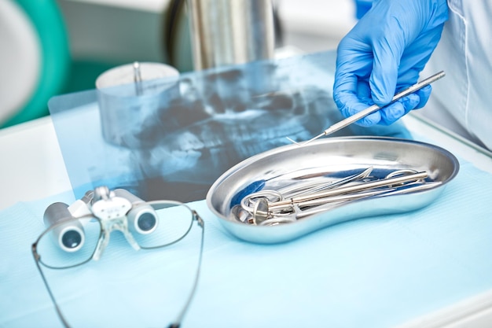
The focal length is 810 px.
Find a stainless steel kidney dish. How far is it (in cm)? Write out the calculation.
Position in the image: (327, 186)
Endpoints: (209, 205), (457, 163)
Apparent size = sqrt((457 - 209)**2 + (205 - 163)**2) = 252 px
True size ~ 19.4 cm
Depth = focal length * true size / apparent size = 810 * 19.4 / 252 = 62.4 cm
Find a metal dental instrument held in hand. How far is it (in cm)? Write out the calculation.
Position in the image: (373, 108)
Endpoints: (298, 145), (444, 72)
Apparent size = sqrt((444 - 298)**2 + (145 - 72)**2) = 163 px
True size ~ 13.3 cm
Depth = focal length * true size / apparent size = 810 * 13.3 / 163 = 66.1 cm
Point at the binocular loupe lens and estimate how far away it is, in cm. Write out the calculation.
Position in the image: (64, 230)
Endpoints: (50, 204), (78, 249)
Apparent size = sqrt((78 - 50)**2 + (249 - 204)**2) = 53 px
True size ~ 3.8 cm
Depth = focal length * true size / apparent size = 810 * 3.8 / 53 = 58.1 cm
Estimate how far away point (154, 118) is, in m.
0.772
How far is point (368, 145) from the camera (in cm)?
66.5
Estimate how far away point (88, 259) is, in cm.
58.7
